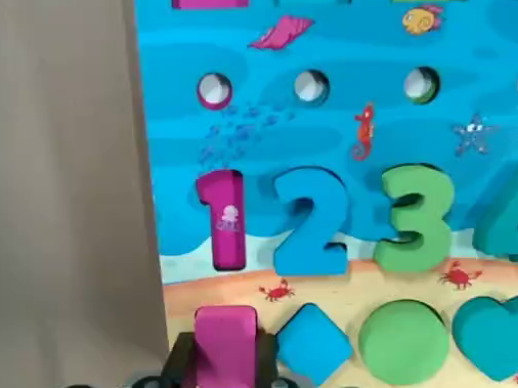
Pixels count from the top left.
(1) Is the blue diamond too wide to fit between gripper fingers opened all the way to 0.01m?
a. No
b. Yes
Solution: b
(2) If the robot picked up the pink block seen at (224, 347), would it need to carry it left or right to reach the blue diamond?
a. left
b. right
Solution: b
